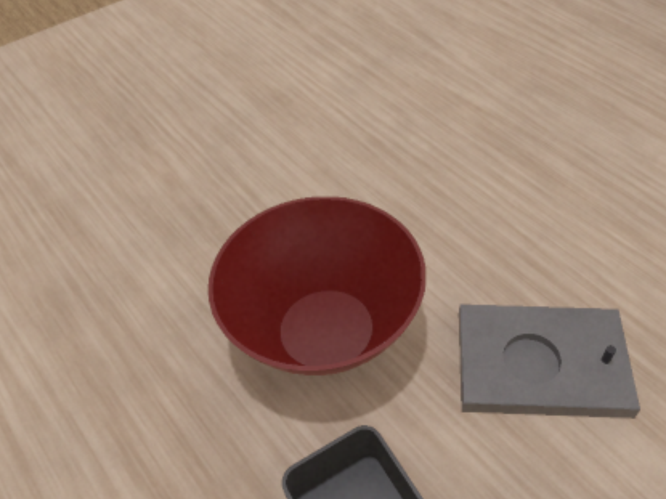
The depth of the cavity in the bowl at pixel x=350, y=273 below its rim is 0.049 m.
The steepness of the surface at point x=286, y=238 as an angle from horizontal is 63°.
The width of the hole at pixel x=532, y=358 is 0.030 m.
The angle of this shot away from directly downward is 40°.
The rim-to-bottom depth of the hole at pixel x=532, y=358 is 0.006 m.
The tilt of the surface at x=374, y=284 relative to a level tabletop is 58°.
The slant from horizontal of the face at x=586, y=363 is 0°.
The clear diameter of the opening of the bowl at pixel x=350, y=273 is 0.102 m.
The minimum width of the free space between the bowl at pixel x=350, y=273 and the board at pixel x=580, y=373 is 0.035 m.
